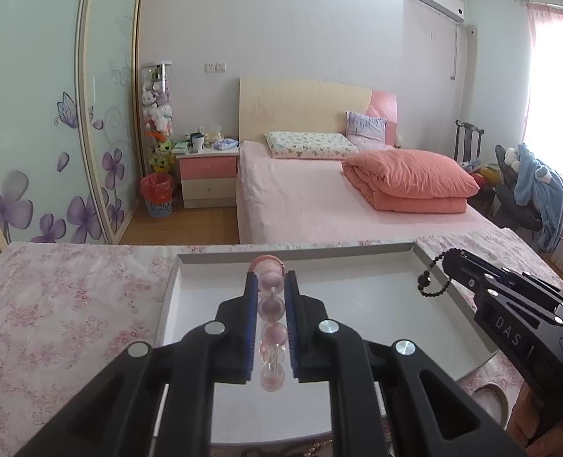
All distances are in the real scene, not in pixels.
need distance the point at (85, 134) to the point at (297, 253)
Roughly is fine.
139 cm
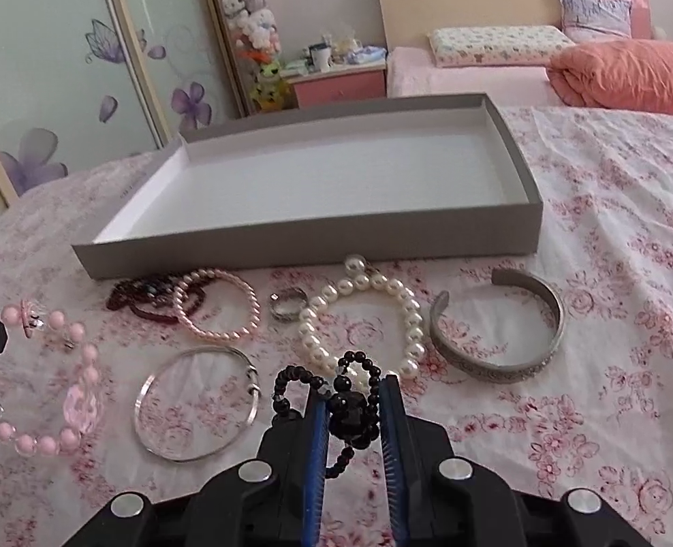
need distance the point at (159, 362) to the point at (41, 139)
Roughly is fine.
118 cm
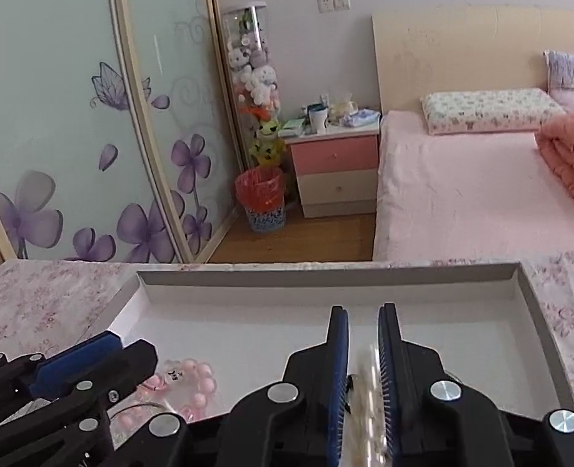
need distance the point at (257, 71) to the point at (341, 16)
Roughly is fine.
54 cm
